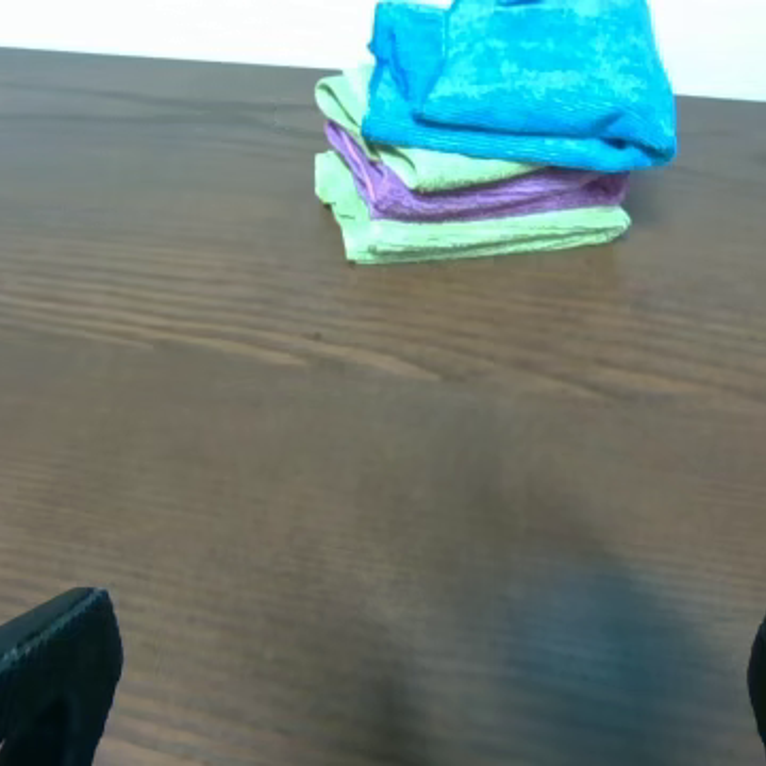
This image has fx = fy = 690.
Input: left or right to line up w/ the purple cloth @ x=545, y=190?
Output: right
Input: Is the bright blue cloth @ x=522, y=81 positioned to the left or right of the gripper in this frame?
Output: right
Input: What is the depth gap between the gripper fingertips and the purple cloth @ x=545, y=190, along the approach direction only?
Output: 29.6 cm
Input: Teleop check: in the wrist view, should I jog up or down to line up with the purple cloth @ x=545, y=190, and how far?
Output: up 0.5 cm
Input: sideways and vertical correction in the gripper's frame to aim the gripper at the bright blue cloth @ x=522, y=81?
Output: right 4.3 cm, then up 5.7 cm
